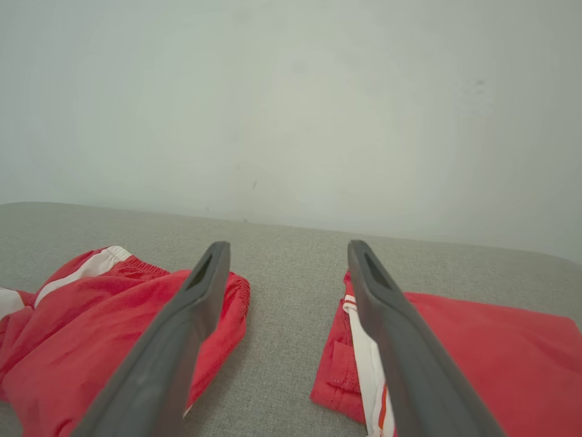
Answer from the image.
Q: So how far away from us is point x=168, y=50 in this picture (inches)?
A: Depth: 20.3 inches.
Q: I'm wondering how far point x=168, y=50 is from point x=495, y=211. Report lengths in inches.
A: Around 25.2 inches, point to point.
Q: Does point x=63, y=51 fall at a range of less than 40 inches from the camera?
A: yes
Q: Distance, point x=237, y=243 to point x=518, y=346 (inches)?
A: Best guess: 12.0 inches.
